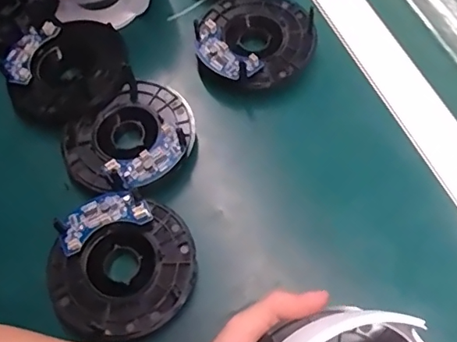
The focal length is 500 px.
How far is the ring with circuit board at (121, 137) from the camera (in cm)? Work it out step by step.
Endpoints: (72, 182), (187, 102)
True size ≈ 11.2 cm
Size in pixels = sqrt((187 - 72)^2 + (182 - 102)^2) = 140 px
Depth = focal length * true size / size in pixels = 500 * 11.2 / 140 = 40.0 cm
